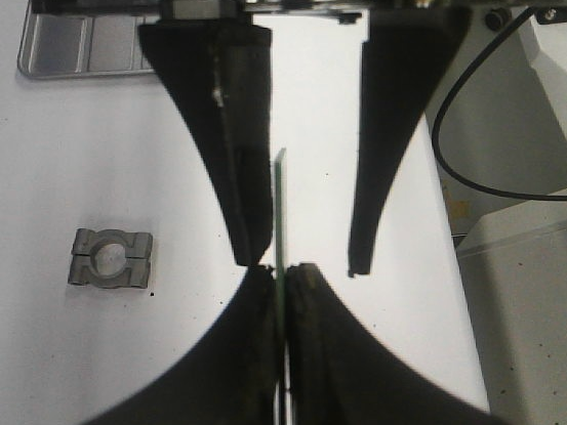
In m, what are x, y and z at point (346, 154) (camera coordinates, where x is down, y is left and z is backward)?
(-0.045, -0.048, -0.382)

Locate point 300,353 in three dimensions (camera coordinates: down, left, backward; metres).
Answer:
(0.025, -0.003, -0.090)

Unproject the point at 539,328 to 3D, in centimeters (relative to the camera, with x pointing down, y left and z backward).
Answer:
(14.6, -32.4, -65.3)

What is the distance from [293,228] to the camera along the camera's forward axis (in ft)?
1.19

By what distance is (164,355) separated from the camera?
13.17 inches

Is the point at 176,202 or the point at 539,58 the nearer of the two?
the point at 176,202

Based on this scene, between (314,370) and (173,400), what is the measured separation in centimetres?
2.5

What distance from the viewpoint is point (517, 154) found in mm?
1197

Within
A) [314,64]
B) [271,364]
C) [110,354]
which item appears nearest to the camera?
[271,364]

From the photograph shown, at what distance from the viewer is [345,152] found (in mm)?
383

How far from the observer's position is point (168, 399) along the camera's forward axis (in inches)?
2.57

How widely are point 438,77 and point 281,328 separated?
0.07m

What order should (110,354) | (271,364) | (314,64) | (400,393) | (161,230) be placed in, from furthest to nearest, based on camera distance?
1. (314,64)
2. (161,230)
3. (110,354)
4. (271,364)
5. (400,393)

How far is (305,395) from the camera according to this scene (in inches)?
3.24

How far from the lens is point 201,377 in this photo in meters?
0.07

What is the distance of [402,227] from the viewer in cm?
36.2

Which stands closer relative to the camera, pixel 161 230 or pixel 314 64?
pixel 161 230

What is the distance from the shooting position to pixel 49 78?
1.327 ft

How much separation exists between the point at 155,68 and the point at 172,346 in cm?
24.9

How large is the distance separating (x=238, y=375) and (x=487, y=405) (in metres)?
0.30

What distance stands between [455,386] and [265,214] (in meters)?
0.24

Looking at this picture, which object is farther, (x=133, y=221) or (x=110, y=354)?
(x=133, y=221)

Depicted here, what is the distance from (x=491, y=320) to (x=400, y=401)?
70.2cm
